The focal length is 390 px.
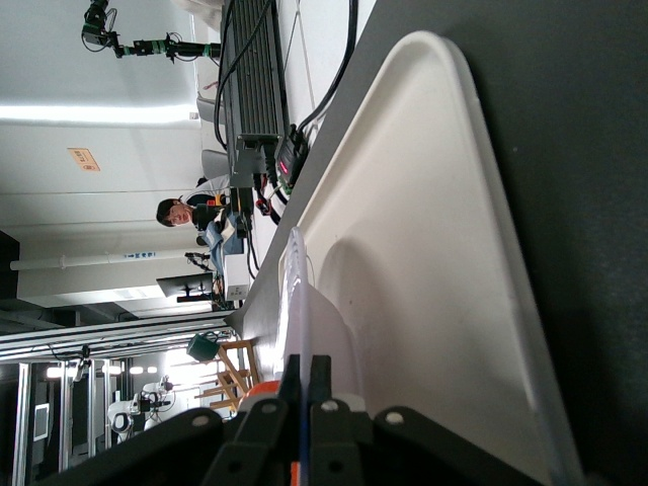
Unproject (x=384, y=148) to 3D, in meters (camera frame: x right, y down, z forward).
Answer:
(0.027, -0.046, 0.188)

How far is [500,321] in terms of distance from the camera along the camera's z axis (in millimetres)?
121

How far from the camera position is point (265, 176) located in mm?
572

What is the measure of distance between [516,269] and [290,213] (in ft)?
1.175

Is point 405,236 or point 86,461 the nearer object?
point 86,461

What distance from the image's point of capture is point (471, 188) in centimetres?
12.9

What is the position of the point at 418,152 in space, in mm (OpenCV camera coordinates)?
(37, -38, 160)

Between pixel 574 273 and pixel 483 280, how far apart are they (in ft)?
0.106

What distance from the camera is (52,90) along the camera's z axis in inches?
111.13

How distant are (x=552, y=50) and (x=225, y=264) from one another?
1.085 meters

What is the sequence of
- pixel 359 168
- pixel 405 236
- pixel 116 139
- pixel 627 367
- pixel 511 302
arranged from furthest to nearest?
pixel 116 139, pixel 359 168, pixel 405 236, pixel 511 302, pixel 627 367

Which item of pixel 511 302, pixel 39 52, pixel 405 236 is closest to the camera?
pixel 511 302

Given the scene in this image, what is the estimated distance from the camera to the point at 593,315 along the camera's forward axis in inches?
3.68

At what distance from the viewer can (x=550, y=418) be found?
100 mm

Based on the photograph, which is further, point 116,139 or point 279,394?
point 116,139

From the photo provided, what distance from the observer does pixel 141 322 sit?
4.422 ft

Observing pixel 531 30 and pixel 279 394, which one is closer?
pixel 531 30

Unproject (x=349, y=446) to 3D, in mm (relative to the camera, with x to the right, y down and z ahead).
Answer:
(5, 49, 95)

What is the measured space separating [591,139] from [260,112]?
0.419 m

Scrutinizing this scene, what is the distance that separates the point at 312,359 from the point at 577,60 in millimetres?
128

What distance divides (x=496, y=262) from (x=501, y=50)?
0.064 metres

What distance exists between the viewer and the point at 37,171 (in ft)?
11.643

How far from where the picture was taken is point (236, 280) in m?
1.104
